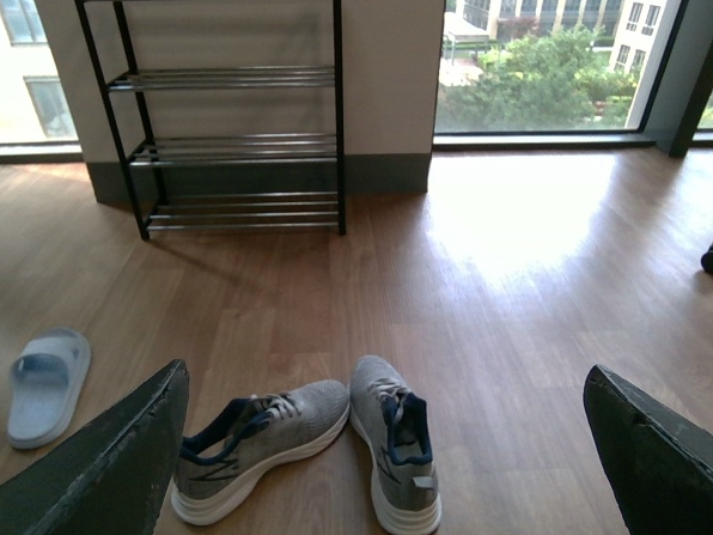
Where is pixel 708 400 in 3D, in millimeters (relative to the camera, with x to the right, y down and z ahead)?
(543, 205, 736)

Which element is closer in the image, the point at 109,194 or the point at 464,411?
the point at 464,411

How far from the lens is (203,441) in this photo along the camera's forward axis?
56.3 centimetres

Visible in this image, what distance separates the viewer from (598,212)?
1263mm

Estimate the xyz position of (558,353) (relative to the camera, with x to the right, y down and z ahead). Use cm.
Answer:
(34.5, 14.8, 81.8)

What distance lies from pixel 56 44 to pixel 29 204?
1.463 feet

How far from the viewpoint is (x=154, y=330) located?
85.5 centimetres

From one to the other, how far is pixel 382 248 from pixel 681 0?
135.6 centimetres

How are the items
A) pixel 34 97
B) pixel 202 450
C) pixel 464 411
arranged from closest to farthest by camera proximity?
pixel 202 450, pixel 464 411, pixel 34 97

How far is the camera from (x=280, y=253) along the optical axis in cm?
109.1

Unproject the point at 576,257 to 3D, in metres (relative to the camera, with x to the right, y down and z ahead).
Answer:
(0.490, -0.021, 1.069)

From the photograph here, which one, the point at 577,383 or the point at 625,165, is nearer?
the point at 577,383

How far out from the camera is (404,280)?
99.8cm

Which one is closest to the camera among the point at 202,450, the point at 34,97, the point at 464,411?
the point at 202,450

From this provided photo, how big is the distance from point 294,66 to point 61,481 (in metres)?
1.197

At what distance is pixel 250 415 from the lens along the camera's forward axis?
0.590m

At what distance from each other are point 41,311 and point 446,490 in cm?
80.2

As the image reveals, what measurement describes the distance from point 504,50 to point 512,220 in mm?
757

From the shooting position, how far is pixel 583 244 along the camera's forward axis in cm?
111.9

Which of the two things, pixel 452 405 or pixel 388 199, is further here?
pixel 388 199

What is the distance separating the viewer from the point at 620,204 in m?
1.304

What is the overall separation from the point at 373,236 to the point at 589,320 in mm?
506

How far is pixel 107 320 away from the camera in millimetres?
880
